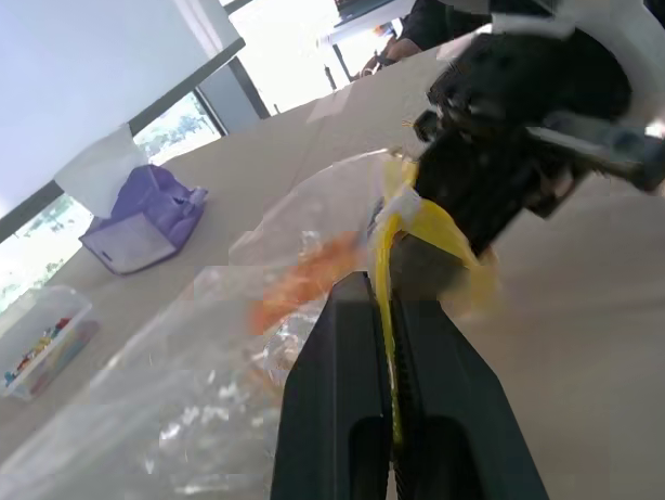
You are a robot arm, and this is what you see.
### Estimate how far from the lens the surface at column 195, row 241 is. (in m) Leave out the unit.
0.460

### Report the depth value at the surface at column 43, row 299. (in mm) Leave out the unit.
429

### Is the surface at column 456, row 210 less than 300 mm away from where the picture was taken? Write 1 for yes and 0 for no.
1

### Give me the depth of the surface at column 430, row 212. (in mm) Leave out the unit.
107

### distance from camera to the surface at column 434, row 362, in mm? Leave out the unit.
66

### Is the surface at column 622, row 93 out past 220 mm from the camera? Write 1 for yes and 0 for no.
0

